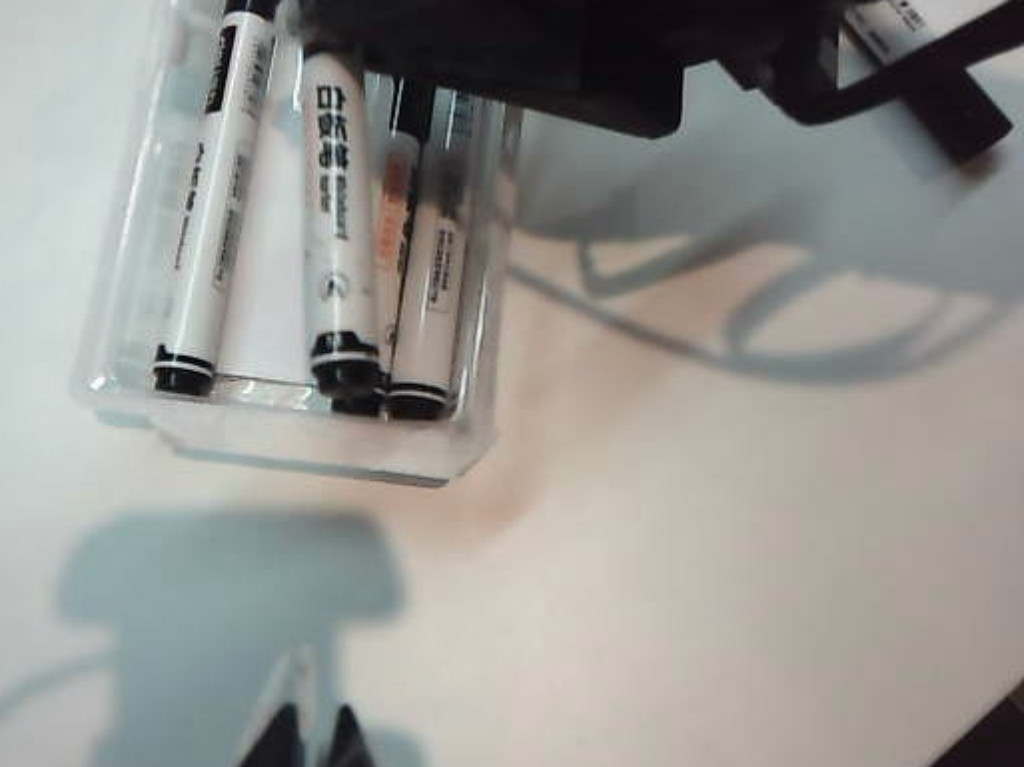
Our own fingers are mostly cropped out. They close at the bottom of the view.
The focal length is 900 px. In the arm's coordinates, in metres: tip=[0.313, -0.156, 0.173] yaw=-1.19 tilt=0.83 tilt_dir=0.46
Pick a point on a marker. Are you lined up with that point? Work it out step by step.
Marker: at (338, 218)
Spot straight below the gripper: (404, 708)
Gap right in the picture ≈ -0.016 m
Gap up in the picture ≈ 0.111 m
Picture right, in the arm's axes = (cos(yaw), sin(yaw)) = (cos(-1.19), sin(-1.19)) = (0.372, -0.928)
Picture up, in the arm's axes = (-sin(yaw), cos(yaw)) = (0.928, 0.372)
Move = gap right * picture right + gap up * picture up = -0.016 * (0.372, -0.928) + 0.111 * (0.928, 0.372) = (0.097, 0.056) m
Goal = tip + move = (0.313, -0.156) + (0.097, 0.056) = (0.410, -0.100) m
Distance to move = sqrt(0.097^2 + 0.056^2) = 0.112 m
Lined up (within 0.02 m)? 0.112 >= 0.02, so no
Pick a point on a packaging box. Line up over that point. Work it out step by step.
Packaging box: at (146, 160)
Spot straight below the gripper: (404, 708)
Gap right in the picture ≈ -0.077 m
Gap up in the picture ≈ 0.148 m
Picture right, in the arm's axes = (cos(yaw), sin(yaw)) = (cos(-1.19), sin(-1.19)) = (0.372, -0.928)
Picture up, in the arm's axes = (-sin(yaw), cos(yaw)) = (0.928, 0.372)
Move = gap right * picture right + gap up * picture up = -0.077 * (0.372, -0.928) + 0.148 * (0.928, 0.372) = (0.109, 0.127) m
Goal = tip + move = (0.313, -0.156) + (0.109, 0.127) = (0.422, -0.029) m
Distance to move = sqrt(0.109^2 + 0.127^2) = 0.167 m
Lined up to begin with (within 0.02 m)? 0.167 >= 0.02, so no
